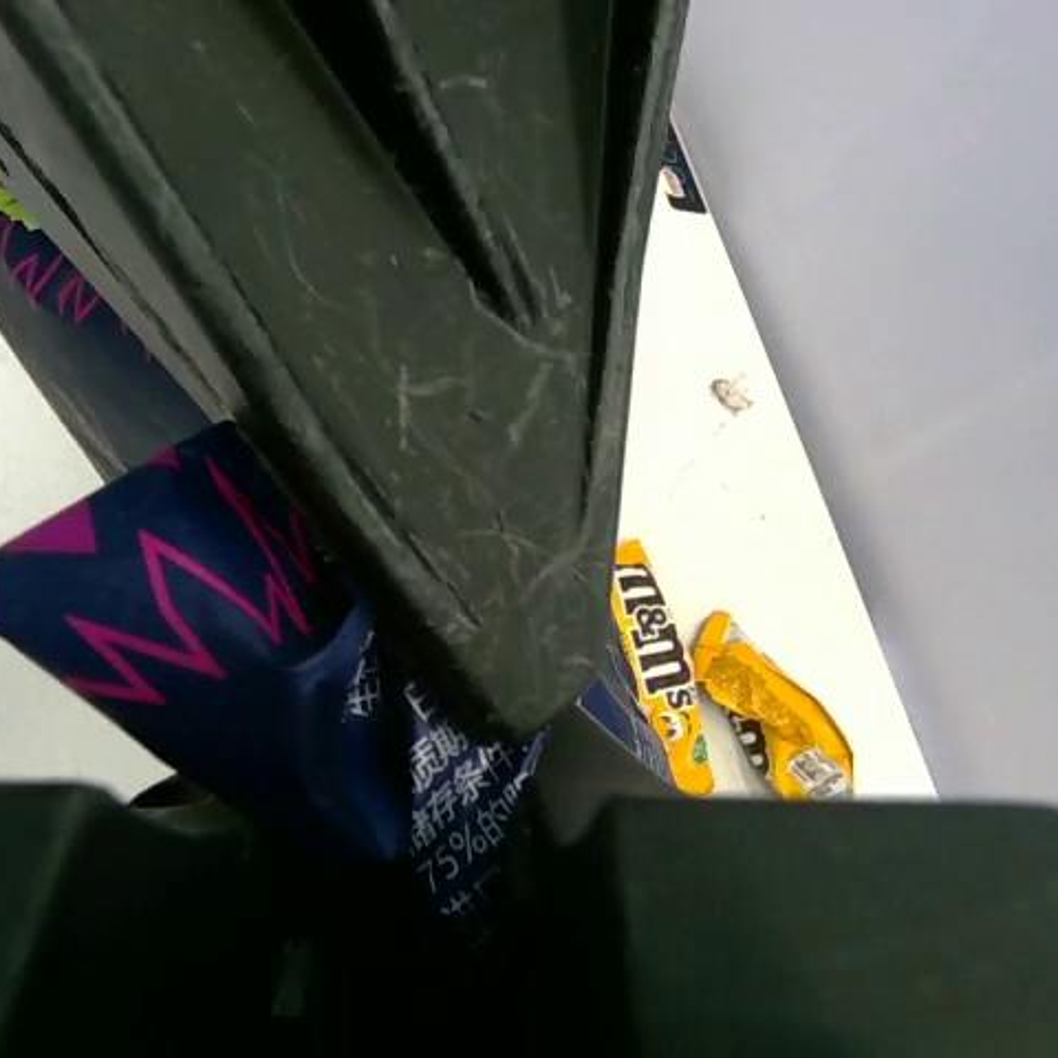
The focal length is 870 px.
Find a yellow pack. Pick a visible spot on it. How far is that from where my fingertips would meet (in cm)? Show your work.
Where the fingertips would meet: at (446, 638), depth ≈ 14.9 cm
Yellow pack: at (807, 759), depth ≈ 42.5 cm
Forward = object depth - fingertip depth = 42.5 - 14.9 = 27.6 cm
Right of the fingertips ≈ 16.7 cm
Down from the fingertips ≈ 9.1 cm
Straight-line distance = √(forward² + right² + down²) = √(27.6² + 16.7² + 9.1²) = 33.5 cm
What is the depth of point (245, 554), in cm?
7.3
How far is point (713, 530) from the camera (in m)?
0.501
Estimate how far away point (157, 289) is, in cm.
6.1
